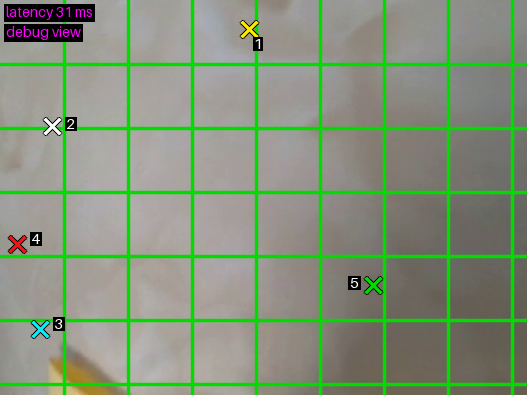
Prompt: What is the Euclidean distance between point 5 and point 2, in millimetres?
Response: 85 millimeters

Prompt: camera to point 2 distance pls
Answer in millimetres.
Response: 133 millimeters

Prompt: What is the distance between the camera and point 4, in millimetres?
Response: 150 millimeters

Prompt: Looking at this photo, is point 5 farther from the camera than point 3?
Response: Nope

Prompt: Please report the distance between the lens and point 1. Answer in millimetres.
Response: 91 millimeters

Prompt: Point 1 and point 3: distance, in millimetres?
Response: 95 millimeters

